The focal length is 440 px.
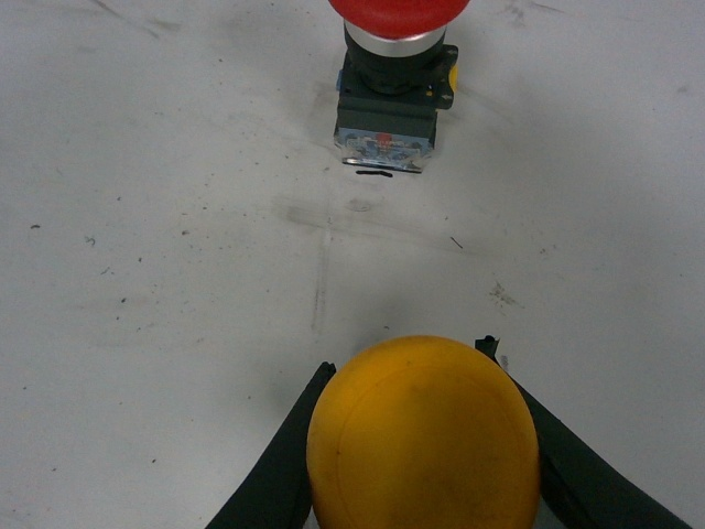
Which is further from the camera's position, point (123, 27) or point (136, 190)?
point (123, 27)

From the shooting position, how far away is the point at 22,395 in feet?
0.497

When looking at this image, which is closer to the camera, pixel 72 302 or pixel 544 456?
pixel 544 456

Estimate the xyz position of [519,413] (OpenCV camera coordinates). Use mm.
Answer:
(27, 23, 71)

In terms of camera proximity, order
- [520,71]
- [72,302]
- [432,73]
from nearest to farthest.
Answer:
[432,73] → [72,302] → [520,71]

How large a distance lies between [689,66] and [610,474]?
197 mm

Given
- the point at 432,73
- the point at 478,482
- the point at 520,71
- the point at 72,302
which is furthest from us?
the point at 520,71

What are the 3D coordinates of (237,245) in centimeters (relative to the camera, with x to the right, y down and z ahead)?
(-4.4, -0.9, 16.5)

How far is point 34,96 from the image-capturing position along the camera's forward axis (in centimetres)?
18.6

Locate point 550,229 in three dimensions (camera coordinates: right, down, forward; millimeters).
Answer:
(74, -15, 164)

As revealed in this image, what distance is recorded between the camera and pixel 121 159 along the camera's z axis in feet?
0.578

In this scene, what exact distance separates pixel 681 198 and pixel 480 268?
0.084 metres

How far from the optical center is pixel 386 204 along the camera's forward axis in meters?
0.169

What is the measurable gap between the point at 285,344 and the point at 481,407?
0.314 feet

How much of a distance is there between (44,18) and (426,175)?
0.188 m

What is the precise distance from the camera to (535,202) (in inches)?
6.61

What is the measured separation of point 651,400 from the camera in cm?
14.7

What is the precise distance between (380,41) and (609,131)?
0.380 feet

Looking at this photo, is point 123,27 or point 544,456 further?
point 123,27

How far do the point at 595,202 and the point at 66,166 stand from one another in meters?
0.210

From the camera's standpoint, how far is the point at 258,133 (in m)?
0.179

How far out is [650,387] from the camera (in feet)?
0.484

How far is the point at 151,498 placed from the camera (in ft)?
0.463
